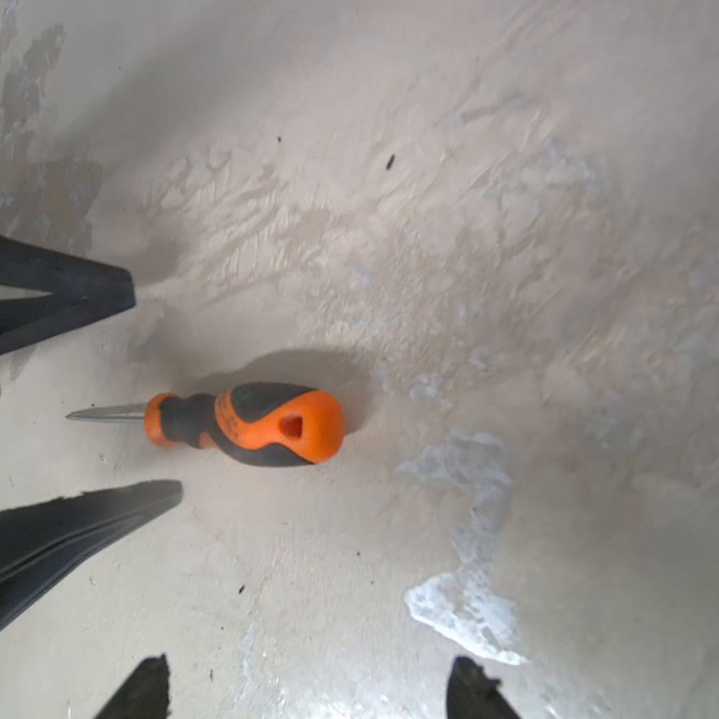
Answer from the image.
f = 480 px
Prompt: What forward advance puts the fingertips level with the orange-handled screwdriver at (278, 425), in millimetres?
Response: 62 mm

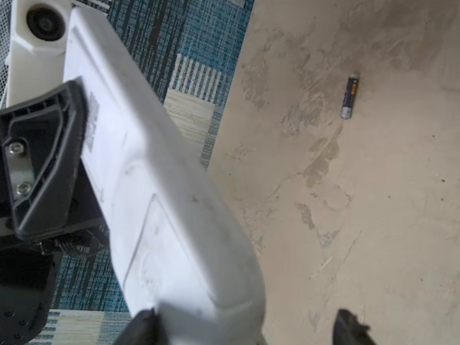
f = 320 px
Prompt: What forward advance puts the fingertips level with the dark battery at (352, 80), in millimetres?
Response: 256 mm

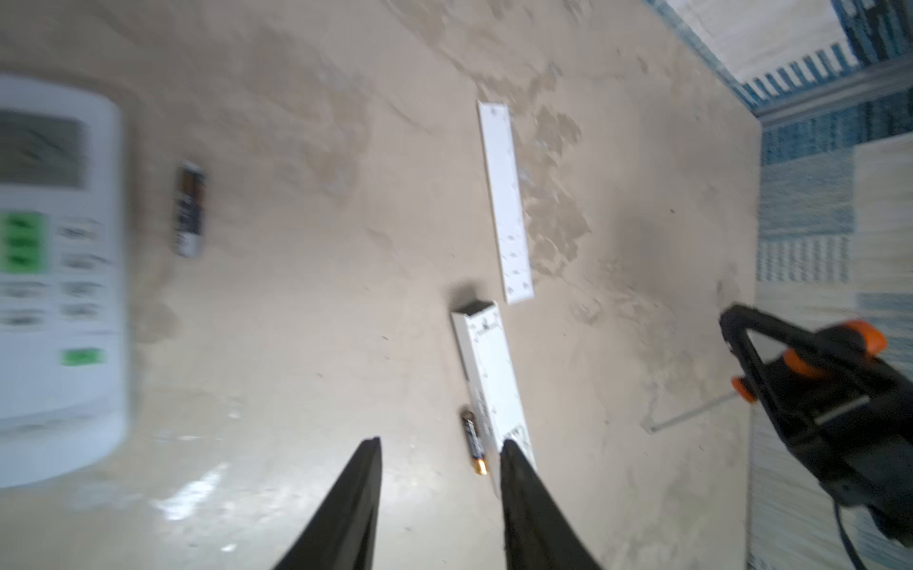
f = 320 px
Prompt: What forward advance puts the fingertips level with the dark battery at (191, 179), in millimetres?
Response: 99 mm

